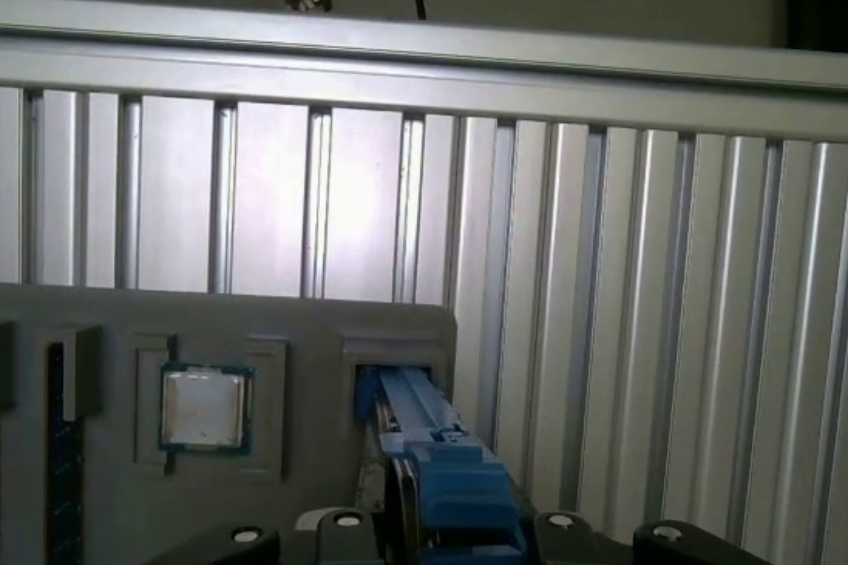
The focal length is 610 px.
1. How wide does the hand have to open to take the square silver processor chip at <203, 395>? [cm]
approximately 3.2cm
